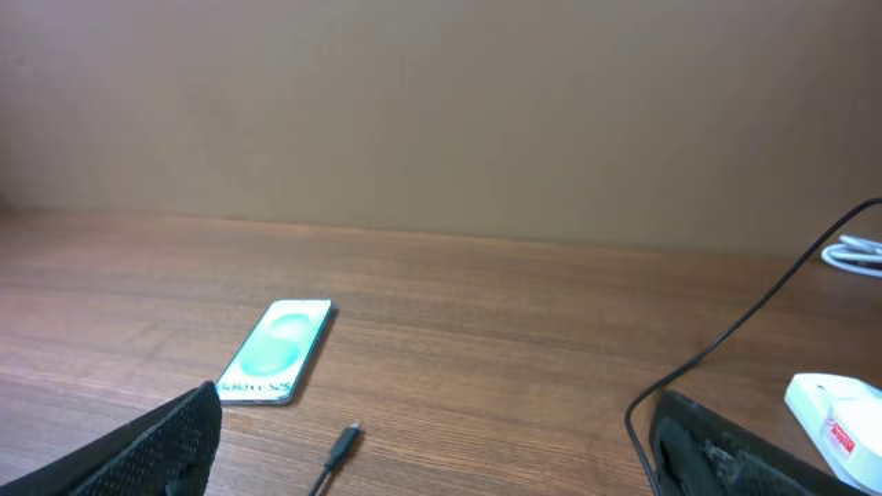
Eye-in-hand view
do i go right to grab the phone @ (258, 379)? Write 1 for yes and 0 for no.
0
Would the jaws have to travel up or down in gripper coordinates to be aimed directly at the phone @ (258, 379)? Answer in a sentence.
It's down in the gripper's frame.
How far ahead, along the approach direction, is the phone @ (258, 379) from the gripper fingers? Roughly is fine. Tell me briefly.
The phone @ (258, 379): 0.22 m.
